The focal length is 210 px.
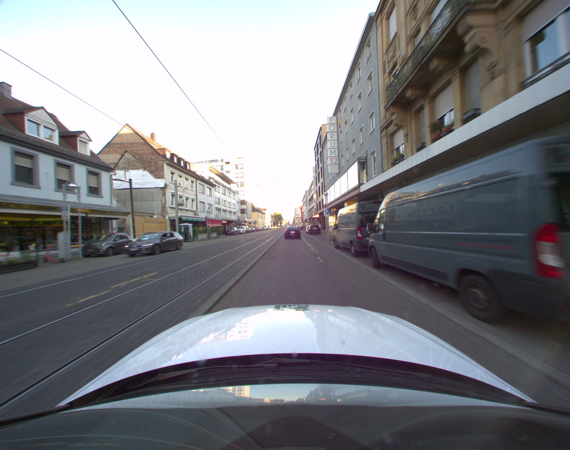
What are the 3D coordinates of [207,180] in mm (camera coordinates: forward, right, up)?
(40284, -15359, 7985)

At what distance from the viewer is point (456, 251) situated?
3585mm

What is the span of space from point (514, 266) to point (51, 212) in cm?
2027

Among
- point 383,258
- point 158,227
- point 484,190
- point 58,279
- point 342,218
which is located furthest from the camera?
point 158,227

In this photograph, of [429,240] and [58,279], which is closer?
[429,240]

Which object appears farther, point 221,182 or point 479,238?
point 221,182

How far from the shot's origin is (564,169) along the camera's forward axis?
2.44 meters

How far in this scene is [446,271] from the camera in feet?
12.6

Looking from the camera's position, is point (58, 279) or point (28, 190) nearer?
point (58, 279)

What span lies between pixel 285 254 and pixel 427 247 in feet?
25.1

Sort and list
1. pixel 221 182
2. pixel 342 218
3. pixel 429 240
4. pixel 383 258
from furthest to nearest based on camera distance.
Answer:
pixel 221 182
pixel 342 218
pixel 383 258
pixel 429 240

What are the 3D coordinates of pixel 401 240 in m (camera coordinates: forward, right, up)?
(5.35, 2.82, -0.43)

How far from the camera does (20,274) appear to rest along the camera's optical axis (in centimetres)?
892

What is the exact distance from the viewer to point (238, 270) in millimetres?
6958

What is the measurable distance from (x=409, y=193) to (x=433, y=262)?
1.67 metres

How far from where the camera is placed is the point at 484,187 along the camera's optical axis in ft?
10.0

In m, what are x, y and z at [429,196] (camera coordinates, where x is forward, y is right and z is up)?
(4.23, 2.78, 0.53)

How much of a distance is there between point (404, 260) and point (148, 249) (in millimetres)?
14008

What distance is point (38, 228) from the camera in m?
14.0

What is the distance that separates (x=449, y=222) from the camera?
12.1 ft

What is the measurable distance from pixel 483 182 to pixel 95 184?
24699 mm

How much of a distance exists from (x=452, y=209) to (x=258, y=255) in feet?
26.7

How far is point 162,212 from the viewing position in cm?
2774
